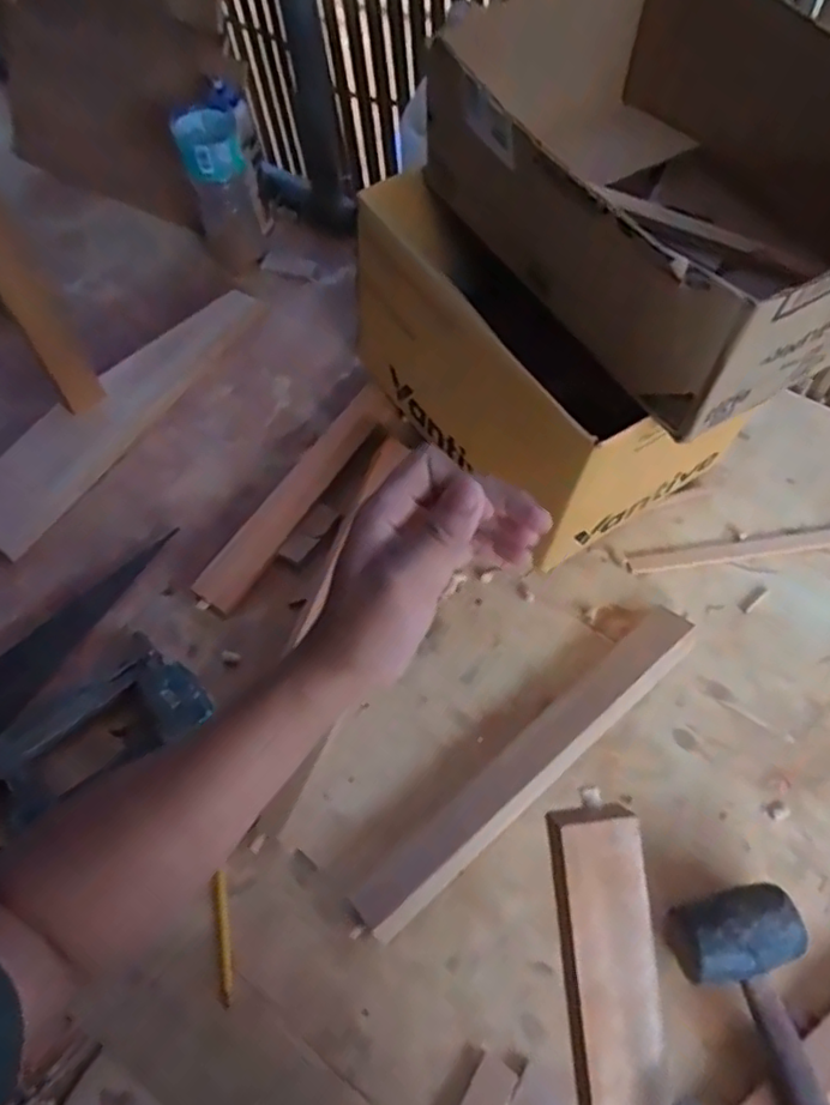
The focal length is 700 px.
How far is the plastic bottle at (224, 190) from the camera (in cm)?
94.2
